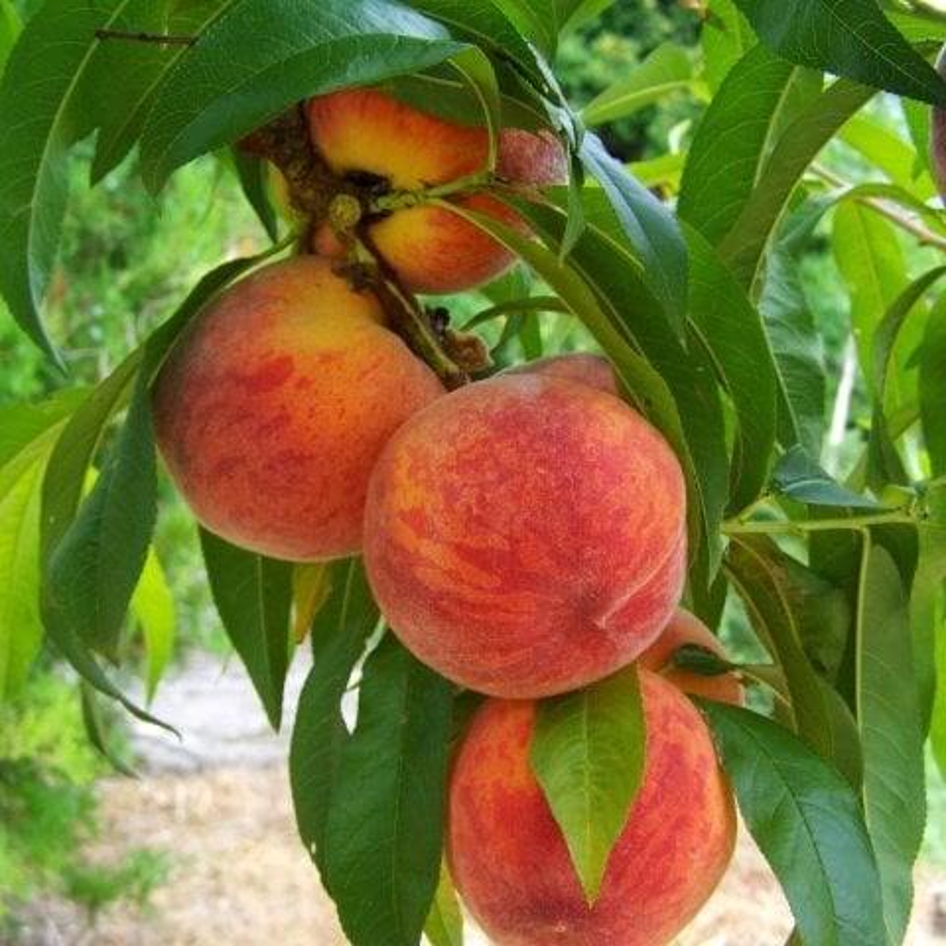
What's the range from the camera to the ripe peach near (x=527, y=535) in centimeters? Somewhere near 51.1 centimeters.
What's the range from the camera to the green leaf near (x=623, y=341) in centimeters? Somewhere near 53.7 centimeters.
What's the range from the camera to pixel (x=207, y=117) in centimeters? Somewhere near 47.1 centimeters.
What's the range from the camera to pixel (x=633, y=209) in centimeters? Somewhere near 50.5 centimeters.
